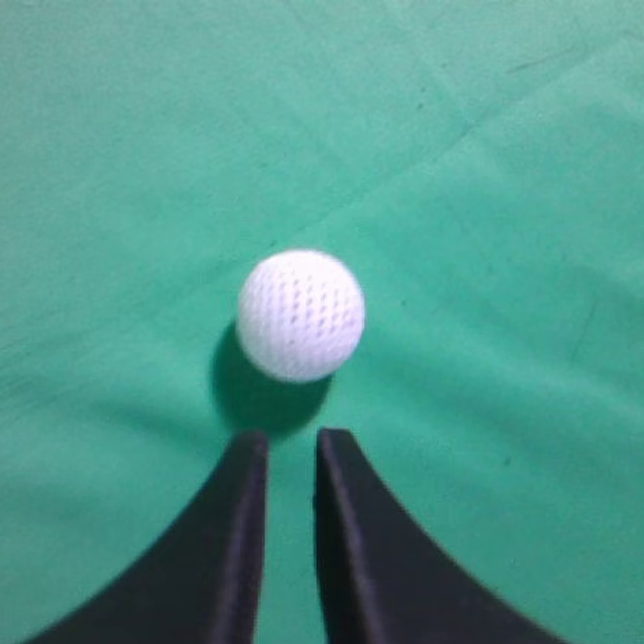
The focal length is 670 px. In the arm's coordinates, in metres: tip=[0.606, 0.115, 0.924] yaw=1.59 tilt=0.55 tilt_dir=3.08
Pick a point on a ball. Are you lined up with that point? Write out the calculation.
Ball: pixel (300, 324)
Spot straight below the gripper: (275, 454)
Offset right in the image ≈ 0.006 m
Offset up in the image ≈ 0.039 m
Image right, in the arm's axes = (cos(yaw), sin(yaw)) = (cos(1.59), sin(1.59)) = (-0.019, 1.000)
Image up, in the arm's axes = (-sin(yaw), cos(yaw)) = (-1.000, -0.019)
Move = offset right · image right + offset up · image up = 0.006 · (-0.019, 1.000) + 0.039 · (-1.000, -0.019) = (-0.039, 0.005) m
Target = tip + move = (0.606, 0.115) + (-0.039, 0.005) = (0.567, 0.120) m
Distance to move = √((-0.039)² + 0.005²) = 0.039 m
Lined up (within 0.02 m)? 0.039 ≥ 0.02, so no
